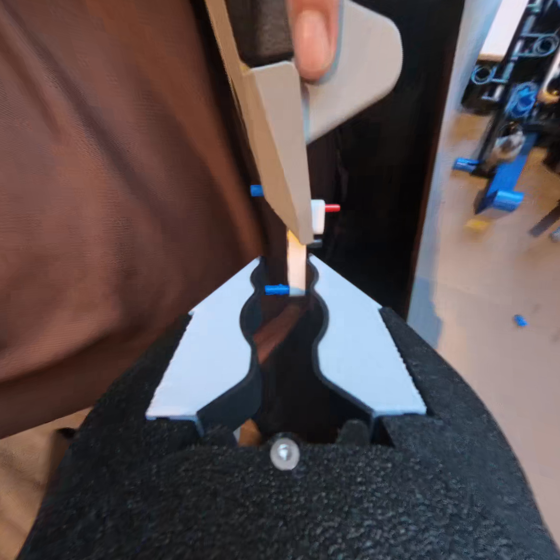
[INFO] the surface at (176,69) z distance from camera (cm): 12.3
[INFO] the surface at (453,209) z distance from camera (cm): 12.2
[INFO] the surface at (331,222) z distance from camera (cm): 21.6
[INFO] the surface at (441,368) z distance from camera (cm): 7.2
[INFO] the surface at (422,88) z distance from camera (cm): 18.8
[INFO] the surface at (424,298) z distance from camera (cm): 12.8
